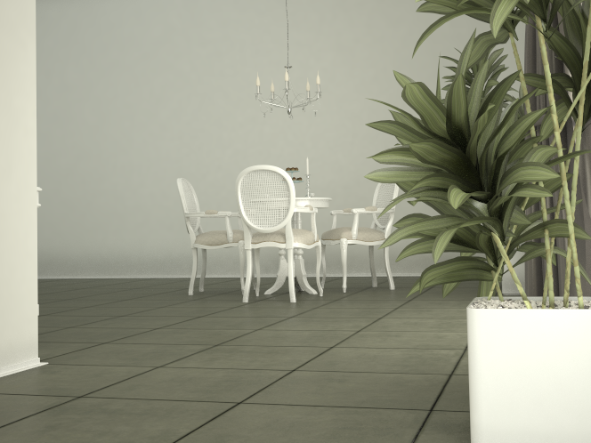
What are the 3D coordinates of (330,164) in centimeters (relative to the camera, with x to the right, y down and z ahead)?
(42, -68, 926)

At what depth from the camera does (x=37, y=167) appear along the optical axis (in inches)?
411

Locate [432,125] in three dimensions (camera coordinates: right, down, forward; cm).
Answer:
(31, -22, 179)

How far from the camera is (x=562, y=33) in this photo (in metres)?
2.71

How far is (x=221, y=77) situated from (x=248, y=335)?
6012mm

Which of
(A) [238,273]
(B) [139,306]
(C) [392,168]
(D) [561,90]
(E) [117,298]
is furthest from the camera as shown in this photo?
(A) [238,273]

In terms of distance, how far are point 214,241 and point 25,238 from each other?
3.61m

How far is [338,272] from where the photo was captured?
363 inches

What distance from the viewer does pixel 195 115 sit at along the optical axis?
32.1 ft

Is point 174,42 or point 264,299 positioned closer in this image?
point 264,299

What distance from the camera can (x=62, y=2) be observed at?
34.0 ft

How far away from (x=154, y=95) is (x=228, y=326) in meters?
5.89

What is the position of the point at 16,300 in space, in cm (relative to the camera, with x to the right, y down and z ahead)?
(-116, 33, 331)

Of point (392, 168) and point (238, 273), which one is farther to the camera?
point (238, 273)

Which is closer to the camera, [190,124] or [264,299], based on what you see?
[264,299]

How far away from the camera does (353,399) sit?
2.56 metres

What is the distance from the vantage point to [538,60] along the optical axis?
9.73 feet

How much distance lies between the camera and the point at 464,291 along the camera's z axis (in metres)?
6.68

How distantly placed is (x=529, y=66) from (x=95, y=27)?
323 inches

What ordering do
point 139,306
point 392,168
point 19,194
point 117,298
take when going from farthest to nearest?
1. point 117,298
2. point 139,306
3. point 19,194
4. point 392,168

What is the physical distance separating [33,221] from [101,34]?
287 inches

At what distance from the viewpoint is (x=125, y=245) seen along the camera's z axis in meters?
10.0

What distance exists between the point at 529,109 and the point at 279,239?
4098mm
